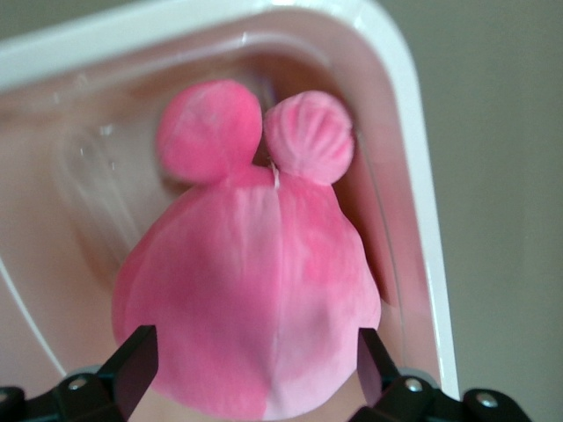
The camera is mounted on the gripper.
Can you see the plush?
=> yes
